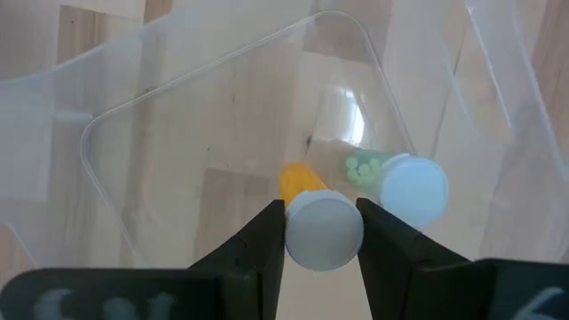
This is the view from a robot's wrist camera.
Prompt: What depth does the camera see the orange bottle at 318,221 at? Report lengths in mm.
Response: About 93mm from the camera.

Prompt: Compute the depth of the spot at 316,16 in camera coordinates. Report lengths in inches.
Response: 6.3in.

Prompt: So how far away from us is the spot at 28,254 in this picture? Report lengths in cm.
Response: I'd say 17.1cm.

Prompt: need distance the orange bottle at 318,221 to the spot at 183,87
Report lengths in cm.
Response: About 11.5cm apart.

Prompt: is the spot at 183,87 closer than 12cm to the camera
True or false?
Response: False

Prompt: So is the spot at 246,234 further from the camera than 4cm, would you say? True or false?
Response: True

